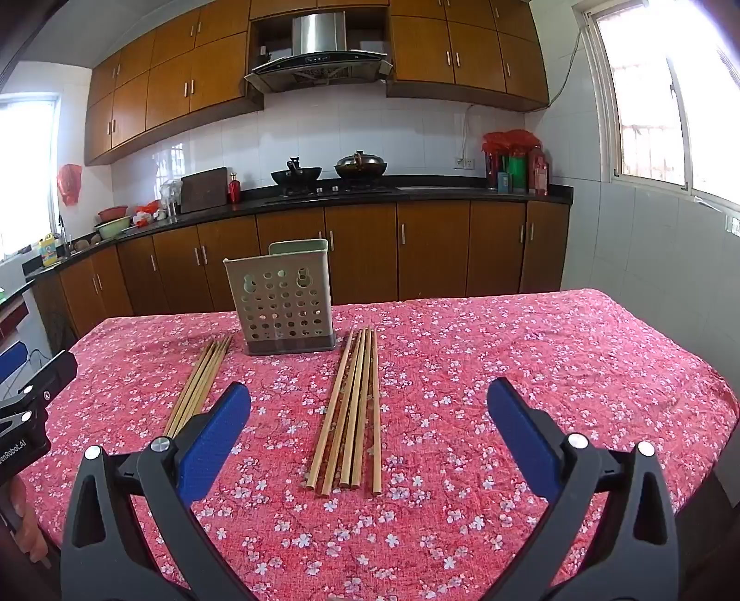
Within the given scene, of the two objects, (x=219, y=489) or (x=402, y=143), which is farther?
(x=402, y=143)

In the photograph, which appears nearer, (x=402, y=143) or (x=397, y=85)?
(x=397, y=85)

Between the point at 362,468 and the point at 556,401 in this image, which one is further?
the point at 556,401

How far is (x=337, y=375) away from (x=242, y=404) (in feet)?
0.778

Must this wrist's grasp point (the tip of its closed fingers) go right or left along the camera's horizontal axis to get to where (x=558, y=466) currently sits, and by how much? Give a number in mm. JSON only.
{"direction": "right", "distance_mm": 50}

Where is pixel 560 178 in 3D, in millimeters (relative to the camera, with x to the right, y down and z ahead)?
(1313, -838, 1514)

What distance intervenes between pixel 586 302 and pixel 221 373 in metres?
0.687

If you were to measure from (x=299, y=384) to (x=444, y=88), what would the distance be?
1.925m

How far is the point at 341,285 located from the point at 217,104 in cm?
143.7

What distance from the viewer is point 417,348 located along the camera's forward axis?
38.8 centimetres

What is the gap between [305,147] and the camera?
1.789 m

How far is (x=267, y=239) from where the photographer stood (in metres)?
1.474

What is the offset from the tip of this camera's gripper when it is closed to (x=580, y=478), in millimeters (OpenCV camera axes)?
(51, 7, -84)

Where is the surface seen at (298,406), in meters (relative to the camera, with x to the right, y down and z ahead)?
(-0.078, 0.115, 0.289)

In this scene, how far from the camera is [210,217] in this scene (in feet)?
4.582

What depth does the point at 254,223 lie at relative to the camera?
142.8 cm

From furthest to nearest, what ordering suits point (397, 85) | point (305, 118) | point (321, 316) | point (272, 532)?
point (305, 118) > point (397, 85) > point (321, 316) > point (272, 532)

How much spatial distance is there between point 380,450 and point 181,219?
1.852 m

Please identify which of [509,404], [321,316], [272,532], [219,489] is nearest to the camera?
[509,404]

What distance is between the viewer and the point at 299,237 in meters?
1.483

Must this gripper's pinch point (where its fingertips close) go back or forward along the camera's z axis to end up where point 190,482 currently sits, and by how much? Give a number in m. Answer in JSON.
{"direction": "back", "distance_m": 0.072}

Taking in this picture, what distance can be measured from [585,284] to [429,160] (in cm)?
137.2

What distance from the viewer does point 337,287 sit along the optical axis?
1.618 meters

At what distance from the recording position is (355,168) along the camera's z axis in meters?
1.519

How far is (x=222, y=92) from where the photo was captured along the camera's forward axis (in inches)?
49.29

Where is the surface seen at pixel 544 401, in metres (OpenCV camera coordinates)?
(0.198, 0.114, 0.264)

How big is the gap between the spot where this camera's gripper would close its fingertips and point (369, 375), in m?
0.218
